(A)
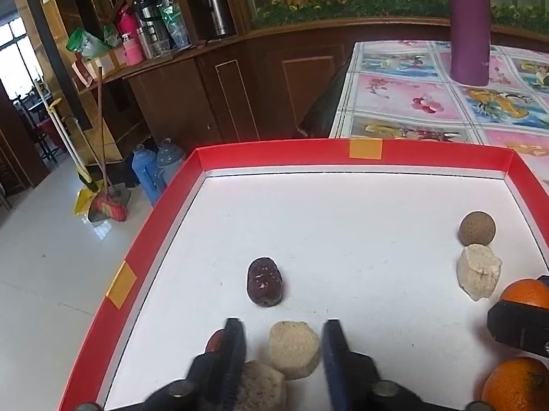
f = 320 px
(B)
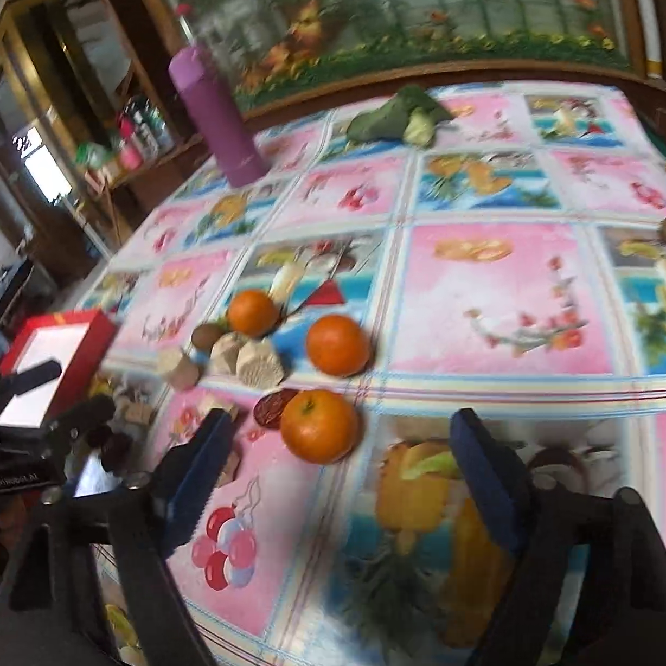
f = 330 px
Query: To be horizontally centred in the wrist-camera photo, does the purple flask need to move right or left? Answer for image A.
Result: Left
